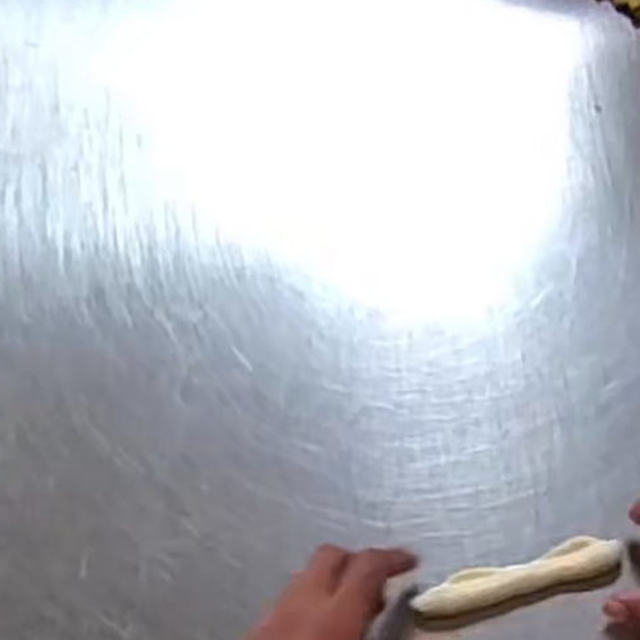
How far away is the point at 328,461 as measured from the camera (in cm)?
63.2

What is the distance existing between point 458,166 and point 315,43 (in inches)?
5.64

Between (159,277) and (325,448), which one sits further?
(159,277)

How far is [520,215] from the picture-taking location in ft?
2.256

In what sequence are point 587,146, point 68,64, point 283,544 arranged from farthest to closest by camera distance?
point 68,64 > point 587,146 > point 283,544

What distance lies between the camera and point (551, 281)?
661 millimetres

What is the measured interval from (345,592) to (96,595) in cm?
17.5

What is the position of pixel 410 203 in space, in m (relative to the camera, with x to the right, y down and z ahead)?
(0.062, -0.077, 0.706)

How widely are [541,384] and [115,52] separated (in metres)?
0.381

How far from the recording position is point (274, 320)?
67.9 centimetres

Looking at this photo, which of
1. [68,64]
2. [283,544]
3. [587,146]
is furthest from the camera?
[68,64]

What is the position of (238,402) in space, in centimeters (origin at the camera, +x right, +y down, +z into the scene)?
(-4.9, 5.2, 65.5)

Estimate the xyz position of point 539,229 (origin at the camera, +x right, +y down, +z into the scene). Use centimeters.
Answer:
(14.4, -6.0, 68.0)

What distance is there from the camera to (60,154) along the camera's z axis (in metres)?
0.750

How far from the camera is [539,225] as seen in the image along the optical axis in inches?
26.79

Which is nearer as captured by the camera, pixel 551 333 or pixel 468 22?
pixel 551 333

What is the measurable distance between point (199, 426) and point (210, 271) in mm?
106

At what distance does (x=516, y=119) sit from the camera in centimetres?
72.2

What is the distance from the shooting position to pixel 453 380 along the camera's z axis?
0.644 metres

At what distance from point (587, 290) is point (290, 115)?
0.241m

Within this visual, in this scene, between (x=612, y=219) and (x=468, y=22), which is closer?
(x=612, y=219)

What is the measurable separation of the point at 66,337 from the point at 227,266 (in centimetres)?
10.9

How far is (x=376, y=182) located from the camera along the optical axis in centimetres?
71.8
